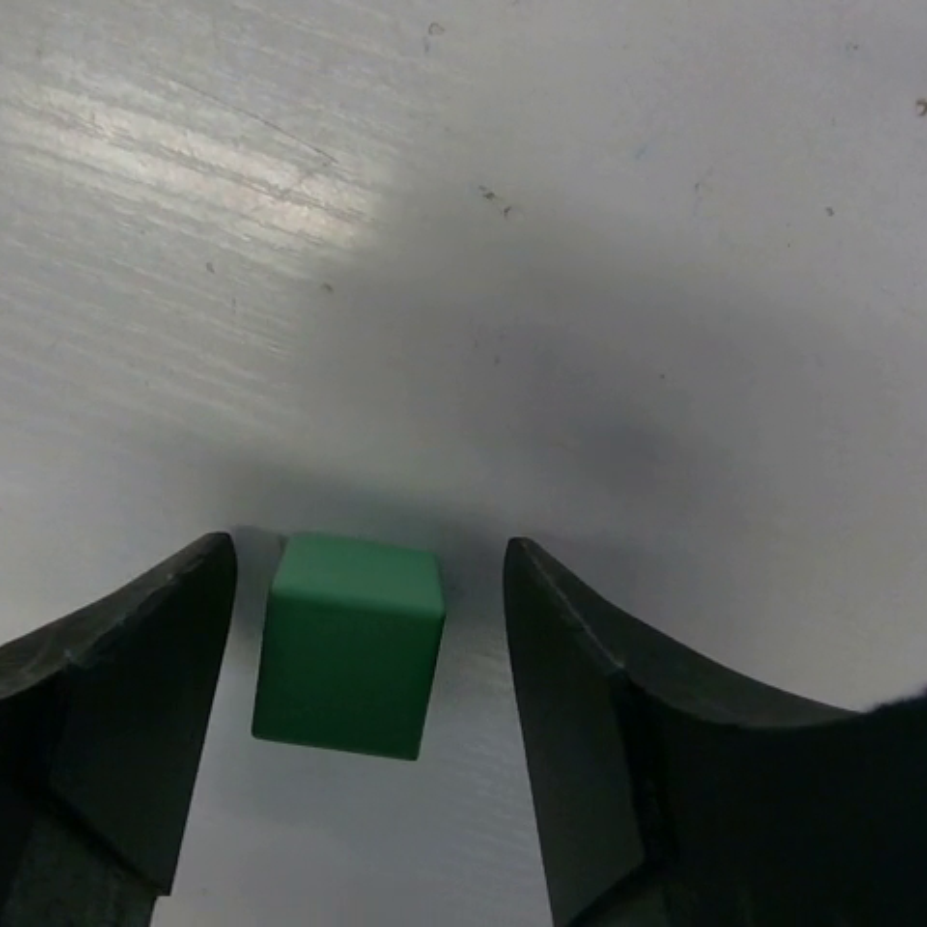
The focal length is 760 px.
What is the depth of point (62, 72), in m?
0.13
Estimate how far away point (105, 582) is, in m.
0.15
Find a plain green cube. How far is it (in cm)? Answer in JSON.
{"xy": [354, 607], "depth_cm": 12.5}
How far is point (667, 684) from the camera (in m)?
0.08
